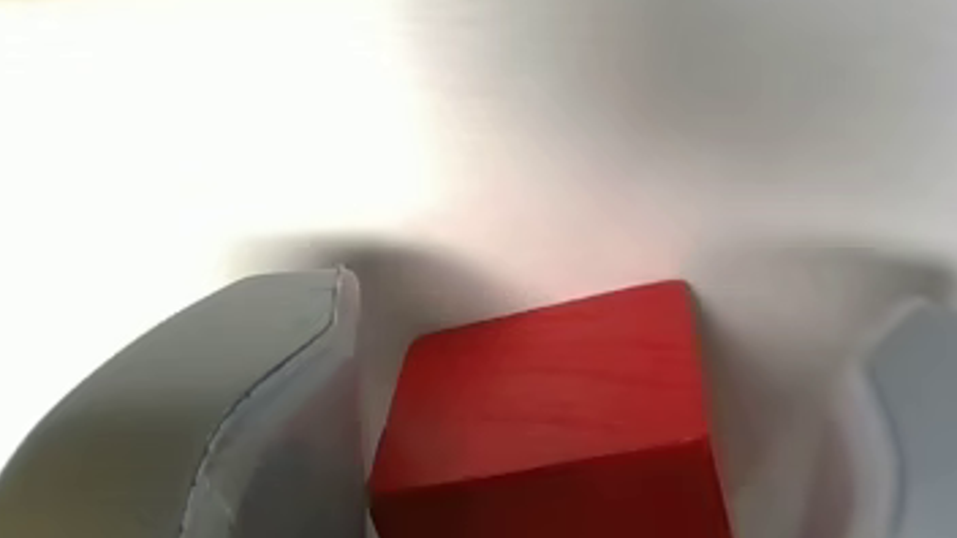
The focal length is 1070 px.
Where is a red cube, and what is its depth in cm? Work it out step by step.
Position in the image: (572, 501)
Opposite edges: (378, 534), (718, 475)
Size in the image = sqrt((718 - 378)**2 + (534 - 475)**2) = 345 px
Real size ~ 3.9 cm
Distance = focal length * real size / size in the image = 1070 * 3.9 / 345 = 12.1 cm
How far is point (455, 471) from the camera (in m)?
0.12
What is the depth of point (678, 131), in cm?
13.7
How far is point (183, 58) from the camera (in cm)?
14.4
